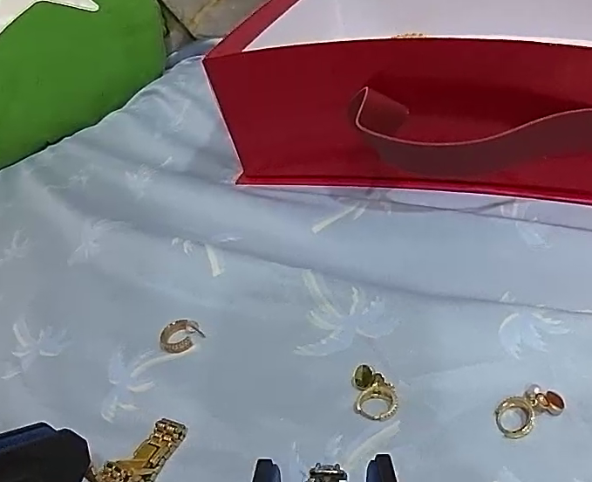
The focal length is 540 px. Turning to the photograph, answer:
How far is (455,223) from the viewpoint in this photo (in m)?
0.269

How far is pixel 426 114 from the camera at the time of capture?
0.279m

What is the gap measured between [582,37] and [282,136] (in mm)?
307

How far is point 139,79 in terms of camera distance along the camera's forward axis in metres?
0.578

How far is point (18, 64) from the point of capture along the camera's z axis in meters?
0.505

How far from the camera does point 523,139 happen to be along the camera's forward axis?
245 millimetres

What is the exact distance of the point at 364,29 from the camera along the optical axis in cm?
50.0

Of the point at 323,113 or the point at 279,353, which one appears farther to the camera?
the point at 323,113

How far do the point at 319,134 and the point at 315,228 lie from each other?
6.4 cm

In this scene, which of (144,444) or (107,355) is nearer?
(144,444)

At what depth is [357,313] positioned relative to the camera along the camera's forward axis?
0.741 feet

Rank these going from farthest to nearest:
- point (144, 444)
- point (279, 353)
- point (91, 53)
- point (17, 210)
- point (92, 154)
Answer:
point (91, 53), point (92, 154), point (17, 210), point (279, 353), point (144, 444)

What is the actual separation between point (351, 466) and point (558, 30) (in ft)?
1.420

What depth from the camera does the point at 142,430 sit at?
0.203 meters

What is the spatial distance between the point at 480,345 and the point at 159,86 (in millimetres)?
443

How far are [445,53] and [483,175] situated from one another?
7.5 cm

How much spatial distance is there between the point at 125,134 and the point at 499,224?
347 millimetres

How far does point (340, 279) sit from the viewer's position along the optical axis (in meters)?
0.242

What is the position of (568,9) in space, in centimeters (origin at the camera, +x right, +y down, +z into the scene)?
(23.3, -21.8, 40.9)

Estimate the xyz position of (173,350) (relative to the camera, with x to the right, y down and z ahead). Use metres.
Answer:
(-0.055, 0.048, 0.237)

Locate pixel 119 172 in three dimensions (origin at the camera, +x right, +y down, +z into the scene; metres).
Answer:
(-0.140, -0.058, 0.416)

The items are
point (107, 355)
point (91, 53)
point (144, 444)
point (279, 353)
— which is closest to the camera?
point (144, 444)

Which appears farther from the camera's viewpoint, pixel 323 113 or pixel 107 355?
pixel 323 113
